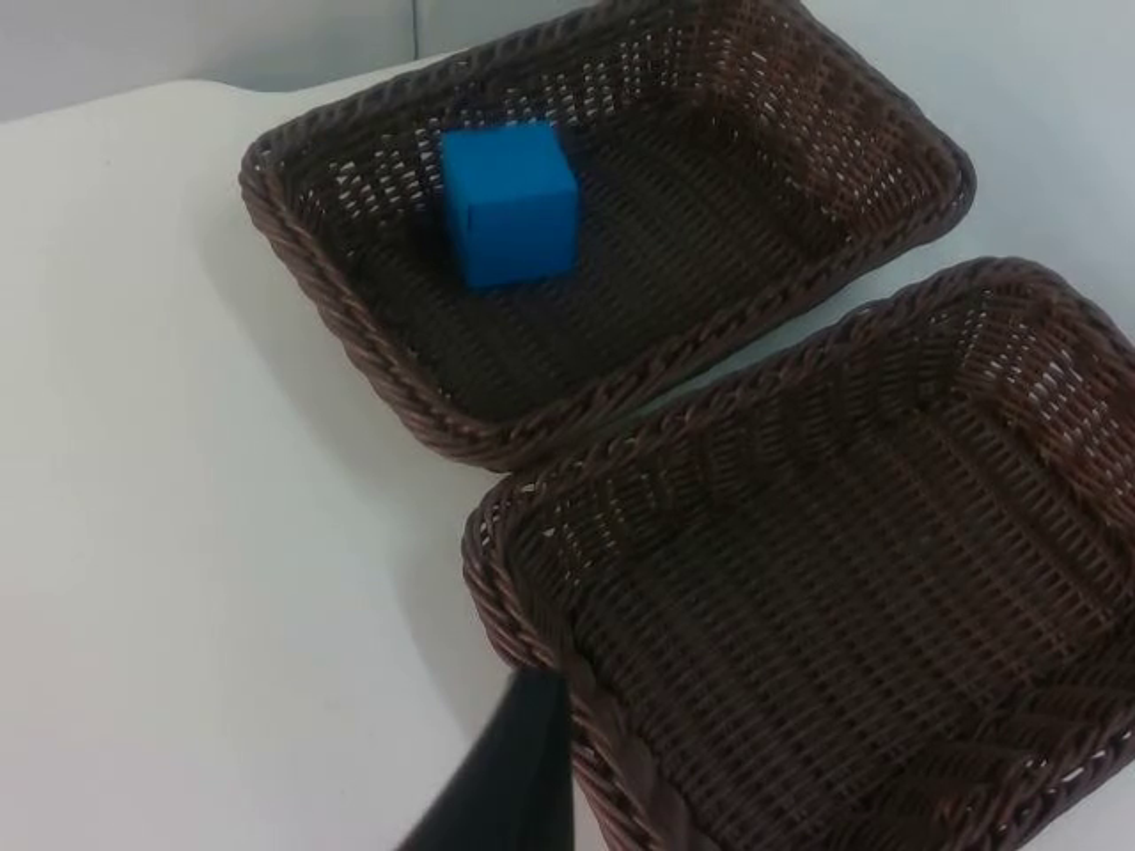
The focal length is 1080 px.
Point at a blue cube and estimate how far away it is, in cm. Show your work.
Pixel: (508, 202)
Edge pixels: (503, 126), (522, 280)
Apparent size = sqrt((522 - 503)^2 + (280 - 126)^2) = 155 px
True size ≈ 6.8 cm
Distance = focal length * true size / apparent size = 1080 * 6.8 / 155 = 47.4 cm
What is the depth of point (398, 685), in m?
0.421
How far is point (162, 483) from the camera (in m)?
0.456
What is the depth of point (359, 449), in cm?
47.3
